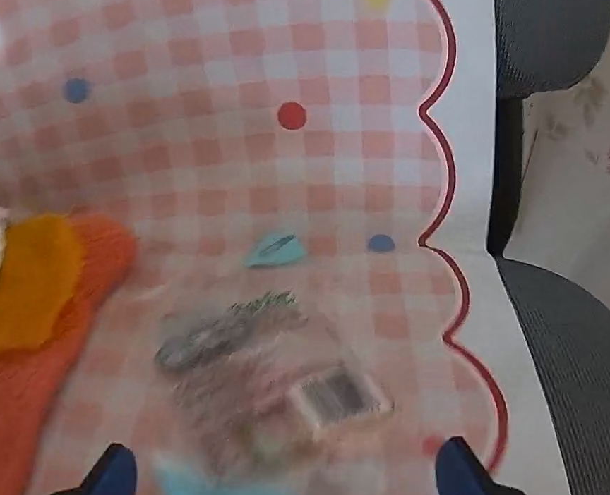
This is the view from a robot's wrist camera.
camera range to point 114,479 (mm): 85
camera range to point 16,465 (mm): 116
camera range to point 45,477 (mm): 120
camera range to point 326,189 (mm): 234
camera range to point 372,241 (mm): 235
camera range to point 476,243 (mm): 231
